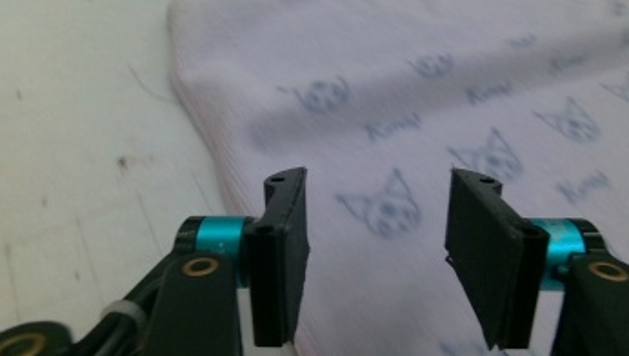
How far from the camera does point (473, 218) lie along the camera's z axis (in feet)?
0.280

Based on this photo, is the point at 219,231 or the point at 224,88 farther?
the point at 224,88

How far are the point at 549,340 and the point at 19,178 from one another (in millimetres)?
178

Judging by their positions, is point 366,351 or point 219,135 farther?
point 219,135

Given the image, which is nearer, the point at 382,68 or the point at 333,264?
the point at 333,264

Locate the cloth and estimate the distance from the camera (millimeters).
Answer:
[462,100], 186 millimeters

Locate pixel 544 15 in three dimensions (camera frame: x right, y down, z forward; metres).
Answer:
(0.146, -0.104, 0.241)

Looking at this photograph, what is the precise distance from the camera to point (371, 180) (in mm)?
154

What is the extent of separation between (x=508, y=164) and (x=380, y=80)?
0.070m

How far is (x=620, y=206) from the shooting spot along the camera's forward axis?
0.512 ft

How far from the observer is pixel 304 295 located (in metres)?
0.125

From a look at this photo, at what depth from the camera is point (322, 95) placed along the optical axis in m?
0.180

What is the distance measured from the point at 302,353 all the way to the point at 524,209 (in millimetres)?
101

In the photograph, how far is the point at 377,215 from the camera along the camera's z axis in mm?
144

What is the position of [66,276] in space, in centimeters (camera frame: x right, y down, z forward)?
(-7.5, 3.0, 12.3)

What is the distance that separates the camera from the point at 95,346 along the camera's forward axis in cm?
5.9

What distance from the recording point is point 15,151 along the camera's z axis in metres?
0.149
